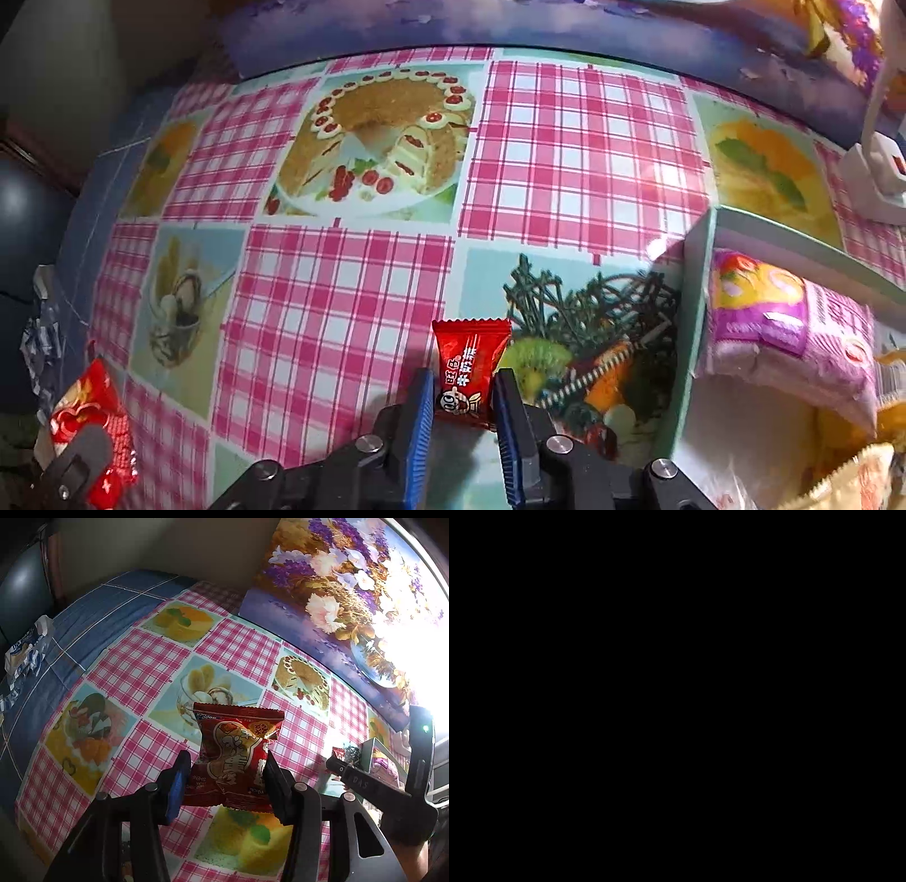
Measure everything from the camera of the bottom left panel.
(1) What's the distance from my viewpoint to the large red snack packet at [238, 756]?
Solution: Around 3.8 inches.
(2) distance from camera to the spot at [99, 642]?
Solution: Around 8.9 inches.
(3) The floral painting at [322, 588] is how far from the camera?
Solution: Around 8.5 inches.
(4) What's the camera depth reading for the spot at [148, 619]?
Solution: Around 10.6 inches.
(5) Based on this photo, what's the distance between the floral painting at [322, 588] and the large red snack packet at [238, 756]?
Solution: Around 12.8 inches.
